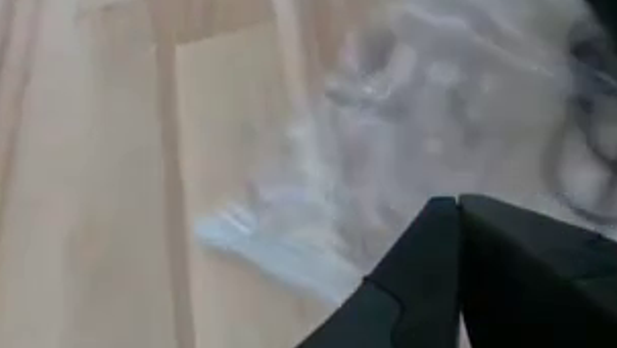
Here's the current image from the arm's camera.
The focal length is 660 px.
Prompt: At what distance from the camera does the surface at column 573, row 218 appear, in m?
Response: 0.206

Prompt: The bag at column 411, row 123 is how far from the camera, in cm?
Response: 23.6

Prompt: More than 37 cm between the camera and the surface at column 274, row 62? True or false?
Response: false

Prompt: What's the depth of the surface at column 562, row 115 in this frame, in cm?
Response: 22.3

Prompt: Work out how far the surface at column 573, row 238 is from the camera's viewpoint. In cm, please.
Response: 7.8

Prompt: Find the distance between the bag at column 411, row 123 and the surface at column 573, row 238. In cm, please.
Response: 16.0

